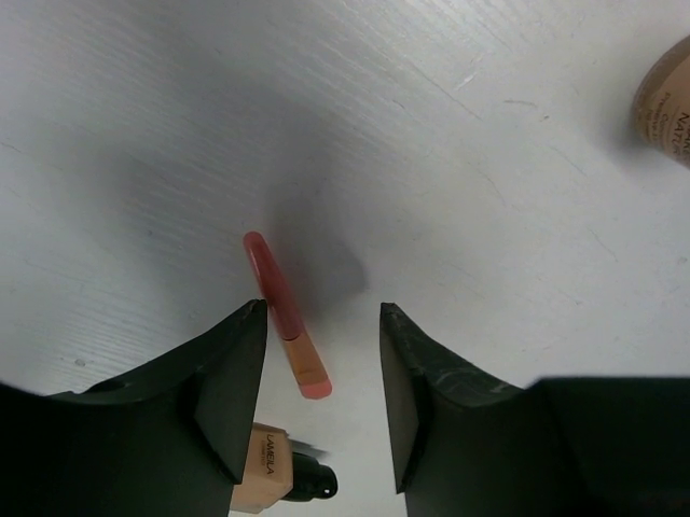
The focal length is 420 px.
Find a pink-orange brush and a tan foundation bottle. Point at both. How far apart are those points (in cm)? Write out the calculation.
Pink-orange brush: pixel (283, 312), depth ≈ 16.5 cm
Tan foundation bottle: pixel (271, 478), depth ≈ 20.3 cm
Difference in the image plane ≈ 8.6 cm
Depth difference = 20.3 − 16.5 = 3.8 cm
Straight-line distance = √(difference in the image plane² + depth difference²) = √(8.6² + 3.8²) = 9.4 cm
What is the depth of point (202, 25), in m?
0.105
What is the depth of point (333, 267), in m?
0.159
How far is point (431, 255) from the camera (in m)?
0.160
